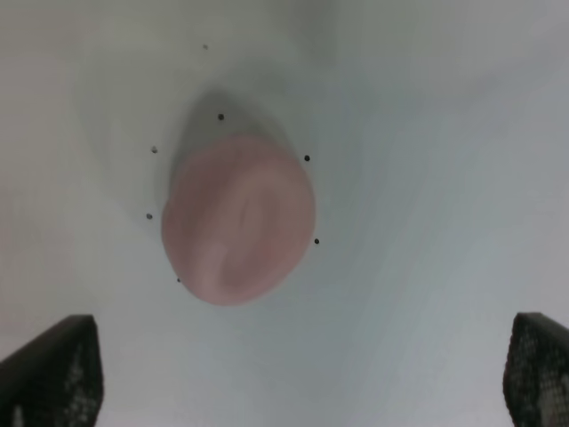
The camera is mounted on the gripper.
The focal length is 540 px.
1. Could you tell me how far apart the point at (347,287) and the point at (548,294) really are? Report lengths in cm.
My estimate is 9.3 cm.
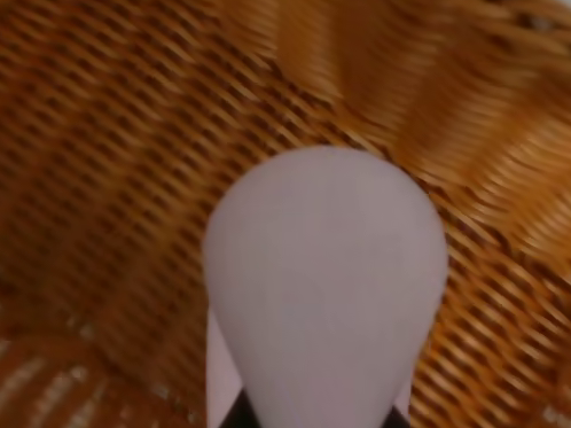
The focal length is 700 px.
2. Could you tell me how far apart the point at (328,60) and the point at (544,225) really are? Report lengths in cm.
My estimate is 8.6 cm.
